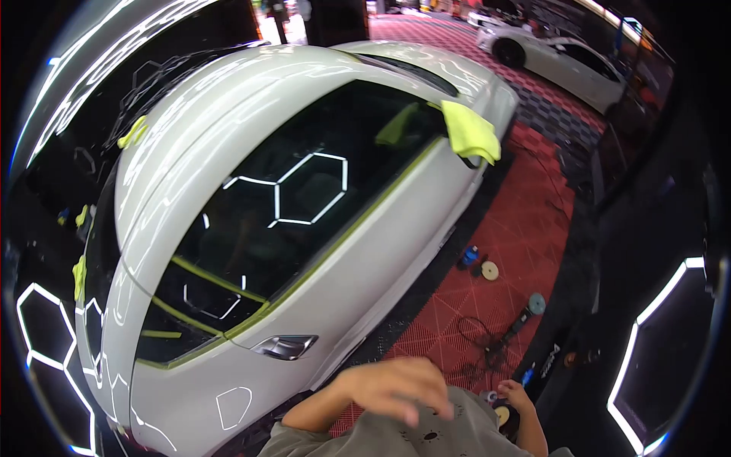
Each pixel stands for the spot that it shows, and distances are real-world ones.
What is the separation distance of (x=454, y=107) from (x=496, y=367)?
4.723 ft

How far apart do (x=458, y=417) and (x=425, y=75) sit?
4.776 ft

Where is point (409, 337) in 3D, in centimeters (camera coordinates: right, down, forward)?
(27.9, 62.0, 134.8)

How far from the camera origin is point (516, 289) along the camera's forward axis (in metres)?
1.36

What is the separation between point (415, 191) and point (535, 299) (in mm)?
1132

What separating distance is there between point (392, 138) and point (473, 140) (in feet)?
1.03

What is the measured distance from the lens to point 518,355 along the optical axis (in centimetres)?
114.1

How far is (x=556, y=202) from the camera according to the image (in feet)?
5.45

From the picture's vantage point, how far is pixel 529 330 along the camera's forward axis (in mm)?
1181

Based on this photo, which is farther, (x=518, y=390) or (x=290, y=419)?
(x=518, y=390)

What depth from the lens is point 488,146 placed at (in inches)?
22.55

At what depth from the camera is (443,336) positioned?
1.29m

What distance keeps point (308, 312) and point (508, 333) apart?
1.27 m

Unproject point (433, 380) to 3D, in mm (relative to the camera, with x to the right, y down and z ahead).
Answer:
(71, 148, 202)

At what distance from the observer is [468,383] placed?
1.14 meters

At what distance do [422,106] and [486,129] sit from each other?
10.14 inches

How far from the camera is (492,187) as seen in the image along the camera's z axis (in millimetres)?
1756

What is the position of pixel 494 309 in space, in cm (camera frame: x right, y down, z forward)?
(85.1, 47.5, 131.4)

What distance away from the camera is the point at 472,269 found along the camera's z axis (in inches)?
57.71
